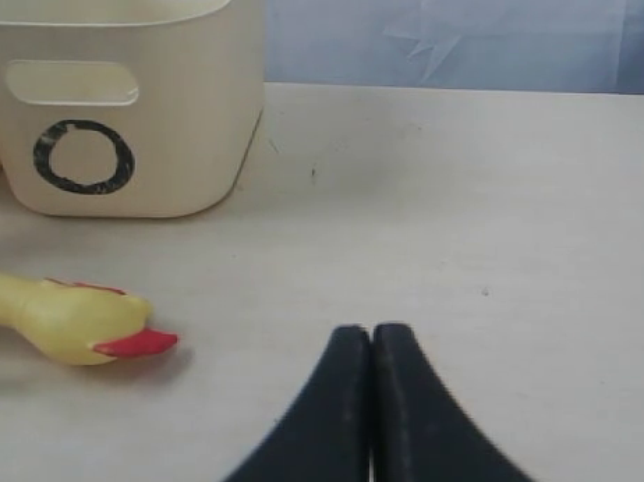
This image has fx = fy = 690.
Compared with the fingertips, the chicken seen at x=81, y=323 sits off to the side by 0.143 m left.
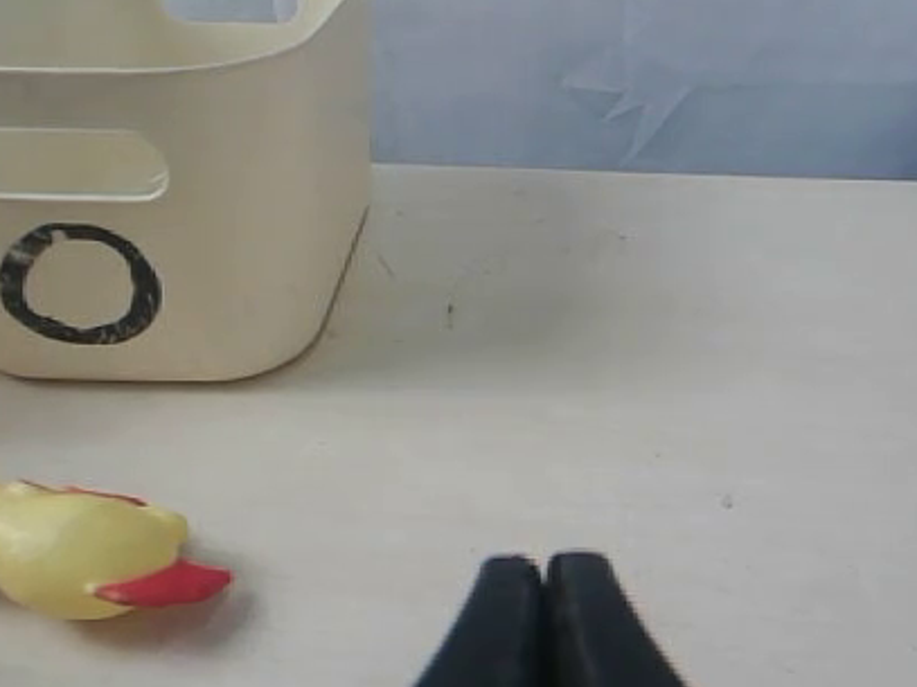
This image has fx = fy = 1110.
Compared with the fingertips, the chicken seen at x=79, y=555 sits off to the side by 0.141 m left.
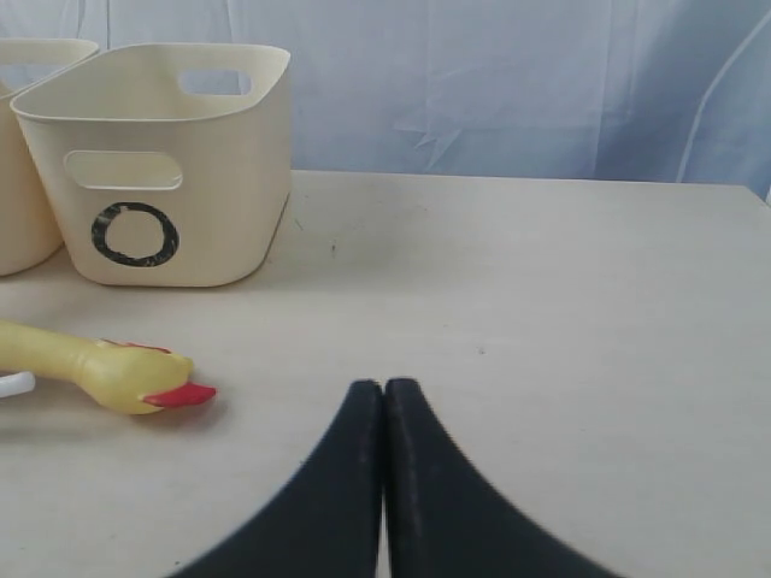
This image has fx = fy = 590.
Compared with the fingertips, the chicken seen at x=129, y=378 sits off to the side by 0.145 m left.
